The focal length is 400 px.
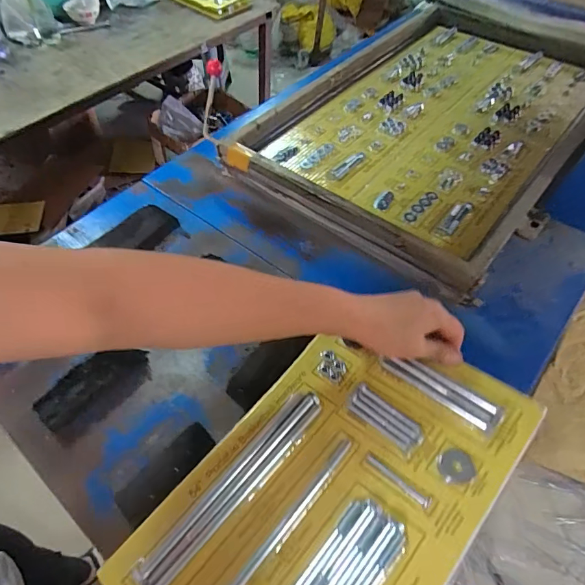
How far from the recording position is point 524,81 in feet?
3.185

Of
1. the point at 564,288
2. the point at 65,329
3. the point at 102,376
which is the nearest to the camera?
the point at 65,329

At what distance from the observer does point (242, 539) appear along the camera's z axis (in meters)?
0.340

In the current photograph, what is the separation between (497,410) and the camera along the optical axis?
40.0 cm

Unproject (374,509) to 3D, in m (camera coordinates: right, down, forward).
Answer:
(0.071, 0.193, 0.345)

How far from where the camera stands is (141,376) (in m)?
0.485

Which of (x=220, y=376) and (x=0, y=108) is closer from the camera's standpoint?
(x=220, y=376)

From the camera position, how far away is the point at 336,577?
12.31 inches

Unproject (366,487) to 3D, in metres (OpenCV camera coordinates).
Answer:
(0.068, 0.185, 0.369)

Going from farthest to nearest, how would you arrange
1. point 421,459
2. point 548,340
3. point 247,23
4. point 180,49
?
point 247,23 → point 180,49 → point 548,340 → point 421,459

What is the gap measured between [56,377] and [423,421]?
438mm

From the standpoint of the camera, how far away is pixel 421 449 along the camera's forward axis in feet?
1.276

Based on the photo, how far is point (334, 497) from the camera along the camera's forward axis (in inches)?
14.31

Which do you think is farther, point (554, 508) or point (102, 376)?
point (554, 508)

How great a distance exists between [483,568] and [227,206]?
1.294 metres

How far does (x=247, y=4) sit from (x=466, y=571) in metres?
2.276

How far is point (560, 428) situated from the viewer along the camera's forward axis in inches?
57.81

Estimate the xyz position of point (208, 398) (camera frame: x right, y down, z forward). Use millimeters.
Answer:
(-106, 133, 471)

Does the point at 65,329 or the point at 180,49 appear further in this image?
the point at 180,49

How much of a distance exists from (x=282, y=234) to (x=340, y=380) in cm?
30.7

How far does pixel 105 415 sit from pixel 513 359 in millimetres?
525

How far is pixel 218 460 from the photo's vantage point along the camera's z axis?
1.288 feet

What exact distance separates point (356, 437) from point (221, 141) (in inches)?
21.44
